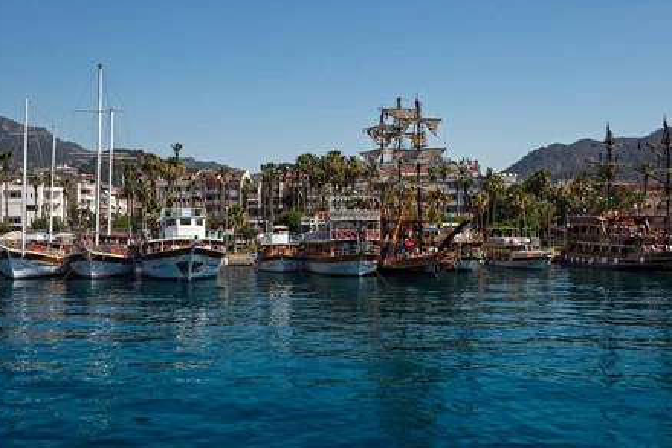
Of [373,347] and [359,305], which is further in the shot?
[359,305]

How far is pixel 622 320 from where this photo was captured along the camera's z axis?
39.4 m

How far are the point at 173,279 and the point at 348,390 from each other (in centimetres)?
4879

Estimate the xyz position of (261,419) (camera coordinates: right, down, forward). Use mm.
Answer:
(-1959, 5167, 18440)

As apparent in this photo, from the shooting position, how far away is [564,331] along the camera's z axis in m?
35.2

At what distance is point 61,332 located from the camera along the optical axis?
3399cm

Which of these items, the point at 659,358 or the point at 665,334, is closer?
the point at 659,358

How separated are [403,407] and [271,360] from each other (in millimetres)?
8417

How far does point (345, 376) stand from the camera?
78.8 ft

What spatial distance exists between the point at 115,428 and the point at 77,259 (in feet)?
188

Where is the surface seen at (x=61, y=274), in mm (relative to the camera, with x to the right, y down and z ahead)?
(-28275, 5217, 71512)

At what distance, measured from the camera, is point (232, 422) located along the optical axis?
18195 mm

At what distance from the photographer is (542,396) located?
2110cm

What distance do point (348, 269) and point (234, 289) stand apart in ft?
54.6

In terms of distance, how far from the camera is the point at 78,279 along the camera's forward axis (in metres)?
70.3

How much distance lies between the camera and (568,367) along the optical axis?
25525 mm

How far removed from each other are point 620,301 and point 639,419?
33662mm

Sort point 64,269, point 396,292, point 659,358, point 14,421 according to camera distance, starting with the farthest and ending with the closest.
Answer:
point 64,269, point 396,292, point 659,358, point 14,421

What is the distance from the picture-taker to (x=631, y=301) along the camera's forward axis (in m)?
50.0

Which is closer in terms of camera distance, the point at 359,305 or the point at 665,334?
the point at 665,334

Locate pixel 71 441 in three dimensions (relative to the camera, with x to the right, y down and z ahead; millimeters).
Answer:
(-6298, 5157, 16529)

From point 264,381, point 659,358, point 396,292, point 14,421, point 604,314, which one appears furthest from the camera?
point 396,292

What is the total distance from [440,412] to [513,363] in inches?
311
